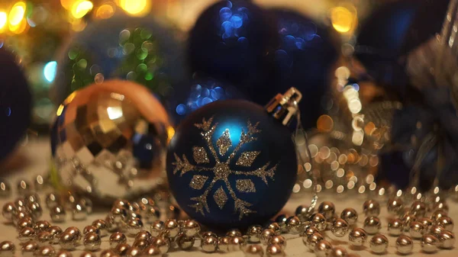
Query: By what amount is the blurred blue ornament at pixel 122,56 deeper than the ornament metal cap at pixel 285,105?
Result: 14.4 cm
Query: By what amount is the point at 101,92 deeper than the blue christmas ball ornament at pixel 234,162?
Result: 5.3 cm
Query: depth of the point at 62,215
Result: 37.0 cm
